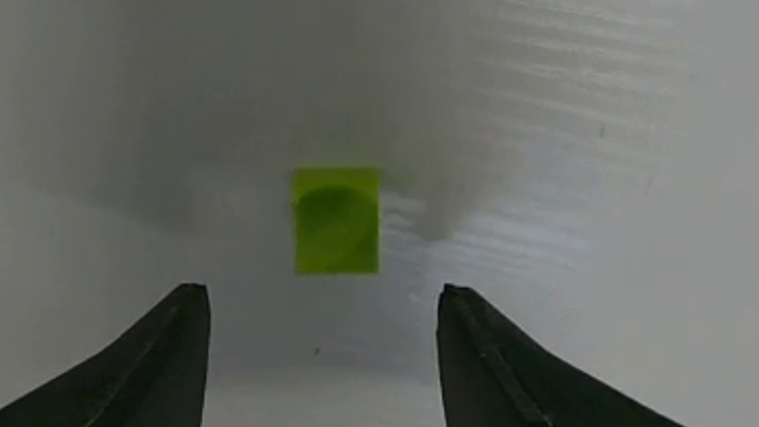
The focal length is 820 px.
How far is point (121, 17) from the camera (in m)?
0.14
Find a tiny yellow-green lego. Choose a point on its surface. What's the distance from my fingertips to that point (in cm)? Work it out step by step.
Where the fingertips would meet: at (320, 302), depth ~ 14.9 cm
Tiny yellow-green lego: at (336, 203), depth ~ 15.4 cm
Ahead = object depth - fingertip depth = 15.4 - 14.9 = 0.5 cm
Right of the fingertips ~ 0.3 cm
Down from the fingertips ~ -1.8 cm
Total distance = sqrt(ahead**2 + right**2 + down**2) = sqrt(0.5**2 + 0.3**2 + (-1.8)**2) = 1.9 cm
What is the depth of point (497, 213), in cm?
15.8
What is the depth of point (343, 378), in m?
0.18
